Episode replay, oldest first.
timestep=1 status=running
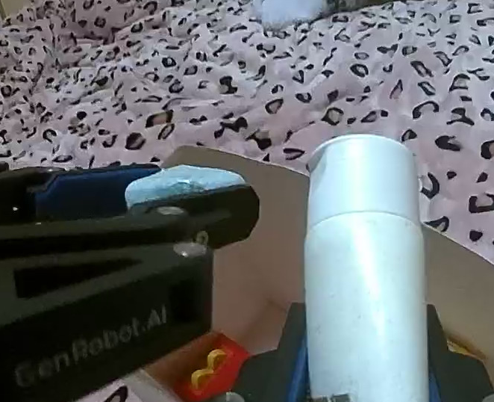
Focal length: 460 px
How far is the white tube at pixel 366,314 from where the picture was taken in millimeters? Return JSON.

{"value_mm": 88}

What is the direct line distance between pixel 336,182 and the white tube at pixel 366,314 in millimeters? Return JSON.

{"value_mm": 32}

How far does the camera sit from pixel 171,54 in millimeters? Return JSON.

{"value_mm": 890}

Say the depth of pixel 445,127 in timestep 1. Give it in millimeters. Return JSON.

{"value_mm": 473}

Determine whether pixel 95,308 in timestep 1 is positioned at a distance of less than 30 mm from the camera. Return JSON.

{"value": false}

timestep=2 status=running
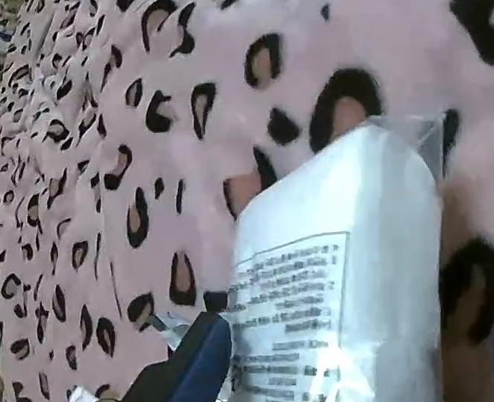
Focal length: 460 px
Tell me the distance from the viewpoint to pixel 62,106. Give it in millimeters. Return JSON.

{"value_mm": 493}

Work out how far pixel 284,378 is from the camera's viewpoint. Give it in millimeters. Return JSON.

{"value_mm": 109}

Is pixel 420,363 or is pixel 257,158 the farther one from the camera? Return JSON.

{"value": "pixel 257,158"}

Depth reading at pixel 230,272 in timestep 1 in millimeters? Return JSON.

{"value_mm": 293}

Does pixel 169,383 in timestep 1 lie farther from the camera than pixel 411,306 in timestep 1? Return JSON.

{"value": true}

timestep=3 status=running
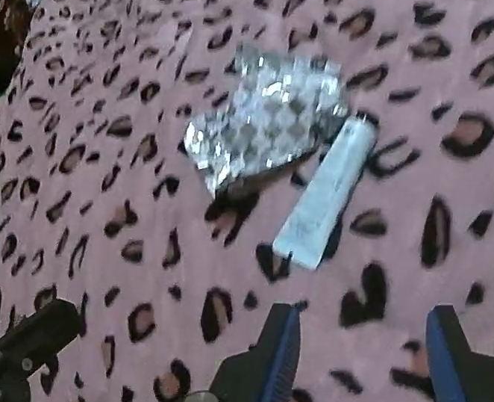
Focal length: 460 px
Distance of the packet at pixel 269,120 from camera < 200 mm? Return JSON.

{"value": false}

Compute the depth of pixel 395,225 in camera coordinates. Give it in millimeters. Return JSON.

{"value_mm": 268}

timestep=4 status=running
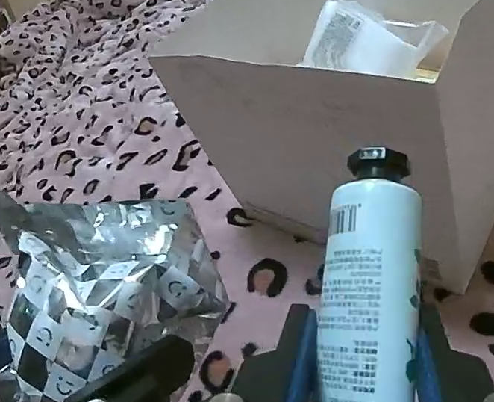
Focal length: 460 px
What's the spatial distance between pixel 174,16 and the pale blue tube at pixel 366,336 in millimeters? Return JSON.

{"value_mm": 1021}

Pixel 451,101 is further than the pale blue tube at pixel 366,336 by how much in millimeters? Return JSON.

{"value_mm": 76}

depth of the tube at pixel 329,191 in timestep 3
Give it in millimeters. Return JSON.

{"value_mm": 298}

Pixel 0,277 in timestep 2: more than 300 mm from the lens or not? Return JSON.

{"value": true}

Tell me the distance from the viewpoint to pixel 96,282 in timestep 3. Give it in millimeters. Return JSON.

{"value_mm": 382}

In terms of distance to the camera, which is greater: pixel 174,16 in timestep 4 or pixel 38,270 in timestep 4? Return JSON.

{"value": "pixel 174,16 in timestep 4"}

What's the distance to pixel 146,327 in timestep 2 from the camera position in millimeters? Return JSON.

{"value_mm": 256}

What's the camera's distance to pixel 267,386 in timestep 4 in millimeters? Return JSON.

{"value_mm": 88}

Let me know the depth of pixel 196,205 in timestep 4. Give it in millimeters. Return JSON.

{"value_mm": 436}

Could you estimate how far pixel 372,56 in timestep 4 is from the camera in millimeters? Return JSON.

{"value_mm": 225}

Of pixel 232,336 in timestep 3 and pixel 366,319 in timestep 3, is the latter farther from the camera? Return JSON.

{"value": false}

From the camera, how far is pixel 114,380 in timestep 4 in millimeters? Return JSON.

{"value_mm": 130}

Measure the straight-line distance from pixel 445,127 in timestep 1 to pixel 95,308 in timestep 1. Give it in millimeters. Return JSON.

{"value_mm": 483}

